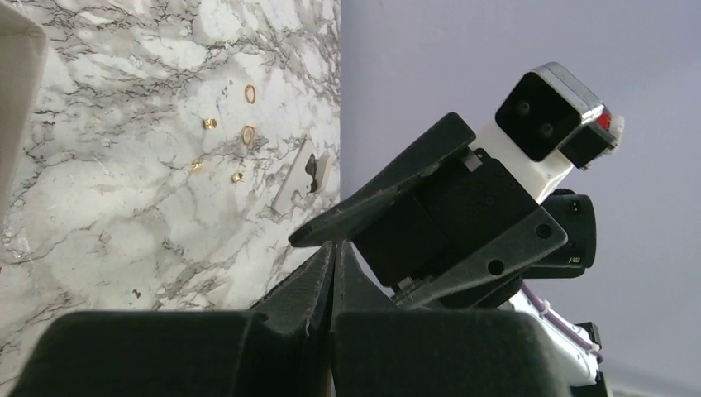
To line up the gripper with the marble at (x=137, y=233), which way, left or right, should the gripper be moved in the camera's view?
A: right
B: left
B
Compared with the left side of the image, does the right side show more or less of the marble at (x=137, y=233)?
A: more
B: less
B
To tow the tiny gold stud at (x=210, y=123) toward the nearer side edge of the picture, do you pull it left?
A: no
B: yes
B
